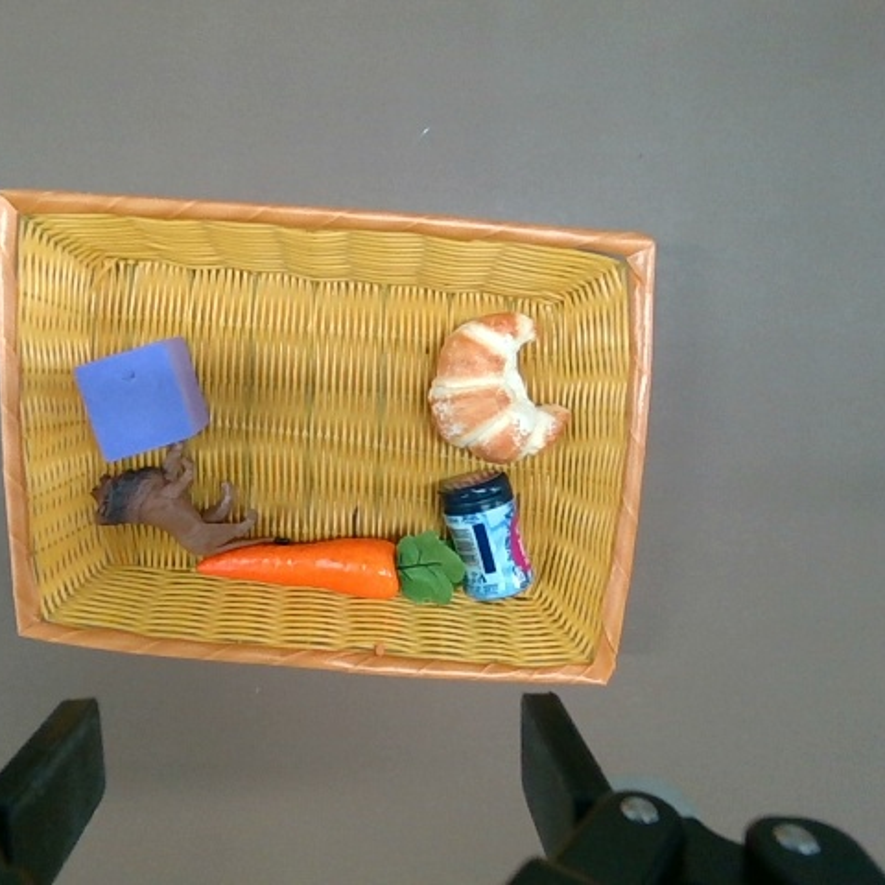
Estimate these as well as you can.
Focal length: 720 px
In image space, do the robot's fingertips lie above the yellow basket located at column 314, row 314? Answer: No.
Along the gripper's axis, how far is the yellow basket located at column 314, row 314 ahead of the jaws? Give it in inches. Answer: 13.2 in.
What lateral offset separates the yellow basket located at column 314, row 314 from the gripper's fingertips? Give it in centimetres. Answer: Left 1.8 cm.
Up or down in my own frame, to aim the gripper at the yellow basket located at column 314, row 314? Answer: Up.
